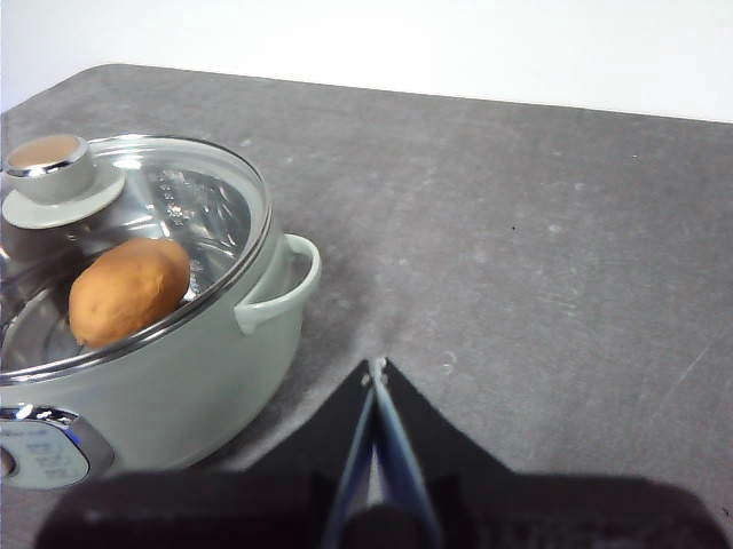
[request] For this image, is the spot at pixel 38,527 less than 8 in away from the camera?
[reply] no
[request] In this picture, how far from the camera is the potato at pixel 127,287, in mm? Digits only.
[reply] 346
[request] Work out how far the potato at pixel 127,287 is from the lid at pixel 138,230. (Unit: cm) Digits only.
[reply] 9
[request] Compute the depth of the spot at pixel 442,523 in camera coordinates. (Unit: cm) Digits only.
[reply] 7
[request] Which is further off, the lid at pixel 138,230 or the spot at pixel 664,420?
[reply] lid at pixel 138,230
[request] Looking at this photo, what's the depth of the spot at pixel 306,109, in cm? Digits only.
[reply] 76
